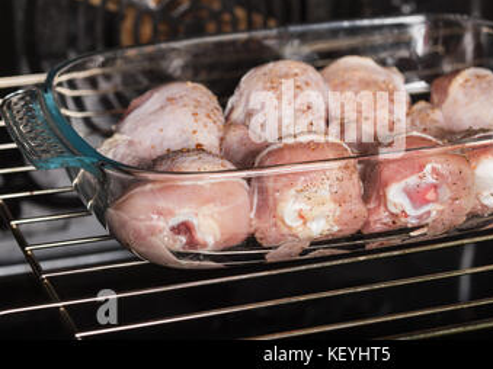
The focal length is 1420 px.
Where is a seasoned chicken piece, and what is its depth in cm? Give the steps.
Location: (182, 209)
Endpoints: (111, 230), (247, 192)
Span in pixels = √((247 - 111)² + (230 - 192)²) = 141 px
Physical span ≈ 7.9 cm
Distance from the camera = focal length × physical span / span in pixels = 1420 × 7.9 / 141 = 79.6 cm
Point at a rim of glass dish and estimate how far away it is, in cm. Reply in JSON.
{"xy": [332, 161], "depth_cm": 78.7}
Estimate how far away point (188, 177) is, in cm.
77.1
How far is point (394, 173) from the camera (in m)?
0.807
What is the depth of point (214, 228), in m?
0.792
